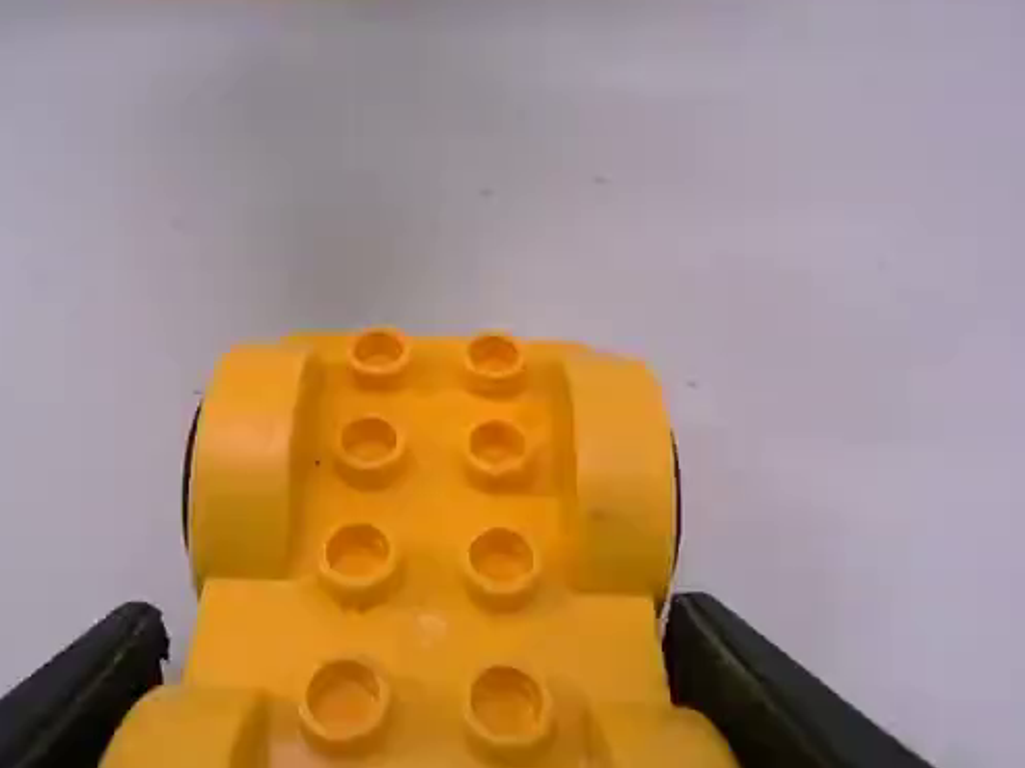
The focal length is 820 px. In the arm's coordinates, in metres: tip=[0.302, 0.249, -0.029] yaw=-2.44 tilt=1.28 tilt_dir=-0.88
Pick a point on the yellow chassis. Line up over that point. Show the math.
Yellow chassis: pixel (432, 441)
Going straight down, the gripper lands at: (421, 644)
Gap right in the image ≈ 0.001 m
Gap up in the image ≈ 0.020 m
Image right, in the arm's axes = (cos(yaw), sin(yaw)) = (cos(-2.44), sin(-2.44)) = (-0.764, -0.645)
Image up, in the arm's axes = (-sin(yaw), cos(yaw)) = (0.645, -0.764)
Move = gap right * image right + gap up * image up = 0.001 * (-0.764, -0.645) + 0.020 * (0.645, -0.764) = (0.012, -0.016) m
Target = tip + move = (0.302, 0.249) + (0.012, -0.016) = (0.314, 0.233) m
Distance to move = sqrt(0.012^2 + (-0.016)^2) = 0.02000 m
Lined up to begin with (within 0.02 m)? 0.02000 >= 0.02, so no
